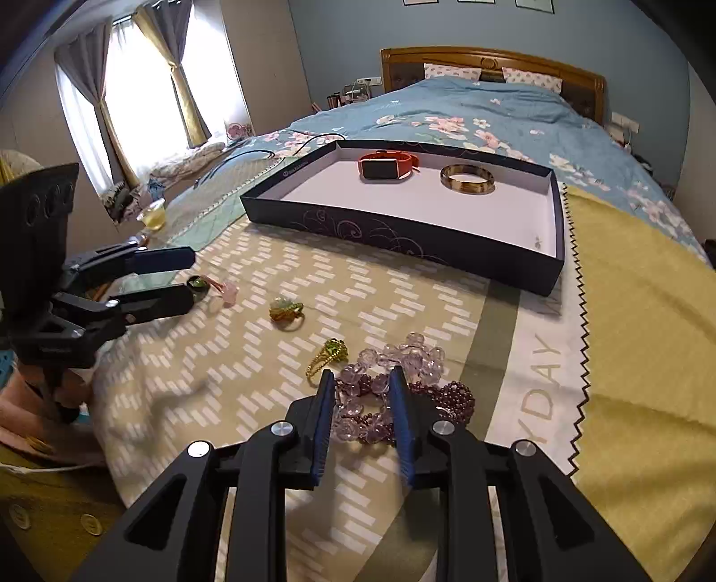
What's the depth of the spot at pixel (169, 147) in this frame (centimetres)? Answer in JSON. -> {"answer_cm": 169.3}
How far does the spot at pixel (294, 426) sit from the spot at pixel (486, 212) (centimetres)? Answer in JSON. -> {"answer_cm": 23.6}
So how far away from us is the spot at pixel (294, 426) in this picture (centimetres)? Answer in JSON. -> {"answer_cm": 7.7}
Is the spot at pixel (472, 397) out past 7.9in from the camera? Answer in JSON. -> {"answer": false}
